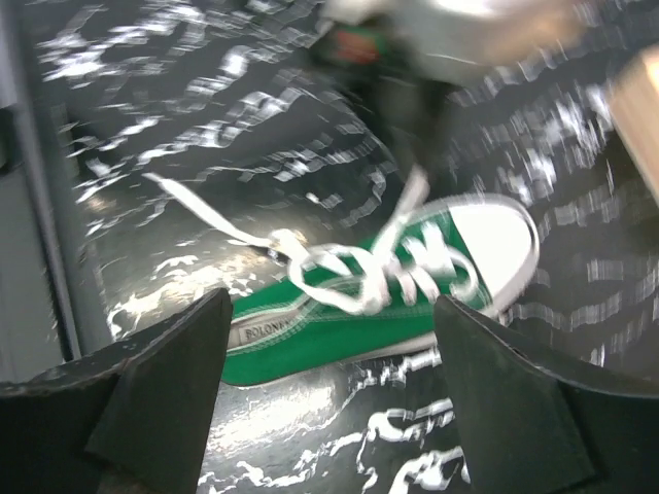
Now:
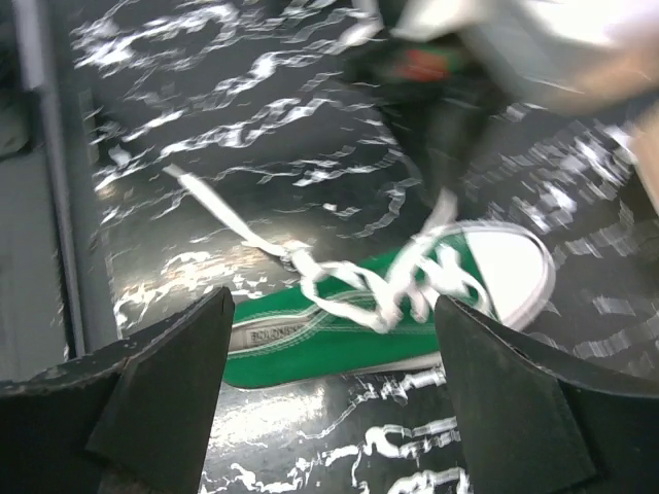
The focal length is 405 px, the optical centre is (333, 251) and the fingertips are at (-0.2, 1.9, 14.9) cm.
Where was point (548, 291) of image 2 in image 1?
[536, 264]
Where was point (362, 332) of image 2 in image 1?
[353, 320]
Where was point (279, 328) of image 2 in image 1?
[272, 323]
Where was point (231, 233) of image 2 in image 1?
[218, 233]
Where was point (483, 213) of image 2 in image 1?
[468, 187]
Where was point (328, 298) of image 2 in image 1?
[317, 287]
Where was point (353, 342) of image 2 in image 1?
[346, 330]
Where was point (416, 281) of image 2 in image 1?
[403, 262]
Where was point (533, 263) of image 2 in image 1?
[521, 235]
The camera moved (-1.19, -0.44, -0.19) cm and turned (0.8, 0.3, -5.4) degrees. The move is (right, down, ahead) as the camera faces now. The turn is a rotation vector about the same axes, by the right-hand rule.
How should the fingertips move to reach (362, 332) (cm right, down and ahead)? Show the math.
Match in image 1: (353, 320)
Lens distortion: small
With the camera's turn undone = (353, 320) rotated by (-0.8, -0.3, 5.4) degrees = (344, 327)
Shift in x = 344 - 362 = -18 px
Pixels from centre = 344 - 333 = 11 px
Depth = (focal length * move right - pixels from centre * move ahead) / shift = (405 * (-1.19) - 11 * (-0.19)) / (-18) = (-481.95 - (-2.09)) / (-18) = -479.86 / (-18) = 26.7 cm
Right of the camera = (x - centre x) * depth / focal length = (362 - 333) * 26.7 / 405 = 1.9 cm
Down from the camera = (y - centre y) * depth / focal length = (332 - 251) * 26.7 / 405 = 5.3 cm
Offset = (right, down, depth) - fingertips = (1.9, 5.3, 26.7) - (-0.2, 1.9, 14.9) = (2.1, 3.4, 11.8) cm
Between the fingers? no
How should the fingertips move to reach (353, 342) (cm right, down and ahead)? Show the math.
Match in image 1: (346, 330)
Lens distortion: small
With the camera's turn undone = (346, 330) rotated by (-0.8, -0.3, 5.4) degrees = (336, 337)
Shift in x = 336 - 353 = -17 px
Pixels from centre = 336 - 333 = 3 px
Depth = (focal length * move right - pixels from centre * move ahead) / shift = (405 * (-1.19) - 3 * (-0.19)) / (-17) = (-481.95 - (-0.57)) / (-17) = -481.38 / (-17) = 28.3 cm
Right of the camera = (x - centre x) * depth / focal length = (353 - 333) * 28.3 / 405 = 1.4 cm
Down from the camera = (y - centre y) * depth / focal length = (342 - 251) * 28.3 / 405 = 6.4 cm
Offset = (right, down, depth) - fingertips = (1.4, 6.4, 28.3) - (-0.2, 1.9, 14.9) = (1.6, 4.5, 13.4) cm
Between the fingers? no
